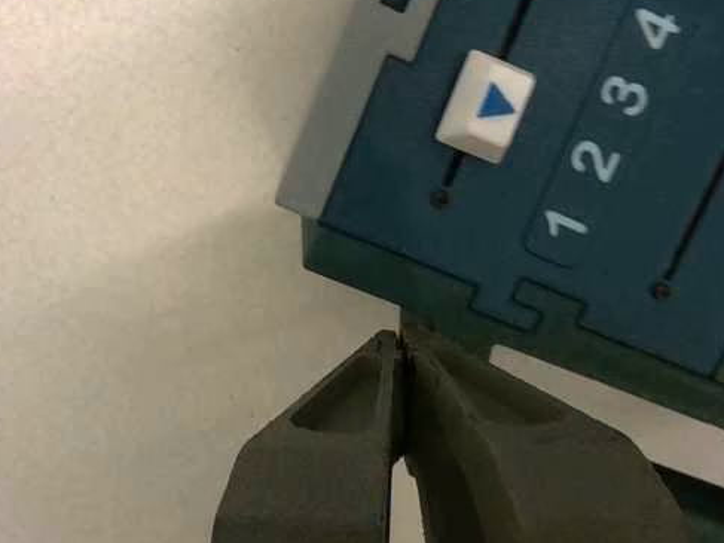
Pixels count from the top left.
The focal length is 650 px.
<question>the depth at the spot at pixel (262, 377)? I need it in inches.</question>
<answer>Measured from the camera, the spot at pixel (262, 377) is 9 in away.</answer>
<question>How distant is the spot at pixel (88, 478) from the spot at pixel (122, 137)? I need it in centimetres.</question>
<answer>The spot at pixel (122, 137) and the spot at pixel (88, 478) sit about 12 cm from each other.</answer>
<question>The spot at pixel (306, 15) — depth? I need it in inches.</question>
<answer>The distance from the camera to the spot at pixel (306, 15) is 8 in.</answer>
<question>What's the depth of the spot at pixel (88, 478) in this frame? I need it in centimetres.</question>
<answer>The spot at pixel (88, 478) lies at roughly 24 cm from the camera.</answer>
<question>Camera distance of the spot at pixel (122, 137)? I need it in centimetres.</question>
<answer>The camera is separated from the spot at pixel (122, 137) by 21 cm.</answer>
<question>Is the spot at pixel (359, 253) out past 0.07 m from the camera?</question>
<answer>Yes</answer>
